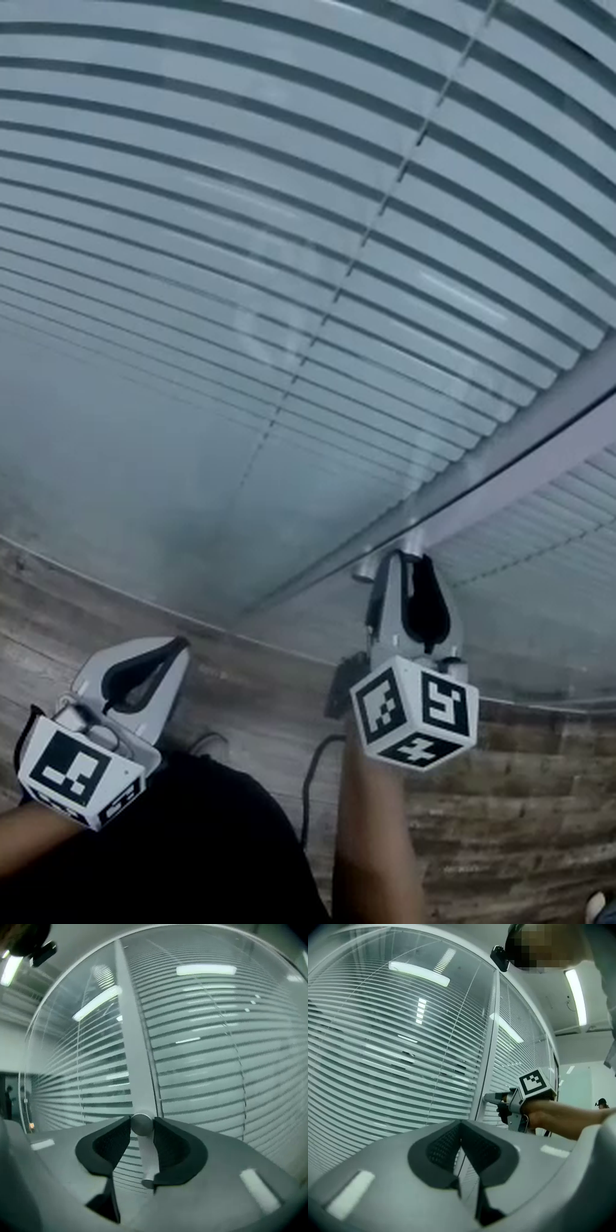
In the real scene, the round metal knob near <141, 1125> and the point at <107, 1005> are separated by 27.7 cm, point to point.
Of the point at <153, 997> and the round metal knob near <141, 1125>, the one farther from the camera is the point at <153, 997>.
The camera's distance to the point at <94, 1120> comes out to 17.2 cm.
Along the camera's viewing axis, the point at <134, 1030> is 13.1 cm out.
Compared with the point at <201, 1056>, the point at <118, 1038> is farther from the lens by 3.2 cm.
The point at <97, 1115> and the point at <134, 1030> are 19.0 cm apart.
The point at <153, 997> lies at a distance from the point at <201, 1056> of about 15.2 cm.
